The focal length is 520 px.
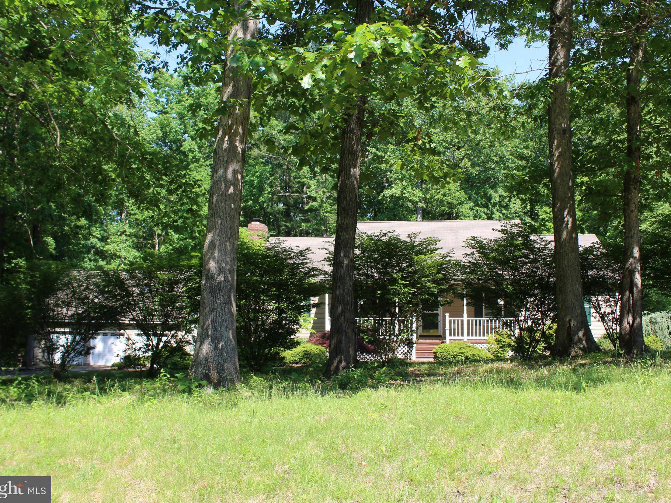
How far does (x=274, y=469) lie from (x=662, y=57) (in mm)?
11315

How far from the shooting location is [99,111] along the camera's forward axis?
1322cm

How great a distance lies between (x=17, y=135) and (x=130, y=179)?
9.16 feet

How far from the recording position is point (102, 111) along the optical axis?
13472 mm

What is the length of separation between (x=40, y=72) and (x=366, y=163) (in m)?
11.9

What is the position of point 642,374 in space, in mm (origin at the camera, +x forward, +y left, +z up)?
(7503, -4497, -1802)

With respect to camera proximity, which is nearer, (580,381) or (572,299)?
(580,381)

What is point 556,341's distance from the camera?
1115 centimetres

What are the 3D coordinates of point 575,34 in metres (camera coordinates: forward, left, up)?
(11.24, -5.24, 4.74)

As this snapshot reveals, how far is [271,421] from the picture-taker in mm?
6006

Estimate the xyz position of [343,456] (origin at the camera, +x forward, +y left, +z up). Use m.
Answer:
(4.94, -0.08, -1.95)

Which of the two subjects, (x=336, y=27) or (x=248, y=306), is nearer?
(x=336, y=27)

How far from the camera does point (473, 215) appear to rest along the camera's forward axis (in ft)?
116

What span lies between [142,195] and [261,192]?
27685mm

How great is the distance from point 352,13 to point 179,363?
9256 mm

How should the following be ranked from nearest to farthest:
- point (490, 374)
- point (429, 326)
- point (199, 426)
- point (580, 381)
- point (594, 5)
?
1. point (199, 426)
2. point (580, 381)
3. point (490, 374)
4. point (594, 5)
5. point (429, 326)

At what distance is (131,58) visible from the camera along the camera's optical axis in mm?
11304

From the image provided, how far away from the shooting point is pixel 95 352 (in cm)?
2384

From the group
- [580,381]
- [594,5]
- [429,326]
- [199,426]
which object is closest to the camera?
[199,426]

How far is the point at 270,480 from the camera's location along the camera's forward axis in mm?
4502

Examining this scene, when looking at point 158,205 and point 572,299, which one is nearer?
point 572,299

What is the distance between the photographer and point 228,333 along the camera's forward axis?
28.1ft

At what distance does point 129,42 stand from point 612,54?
1065 centimetres
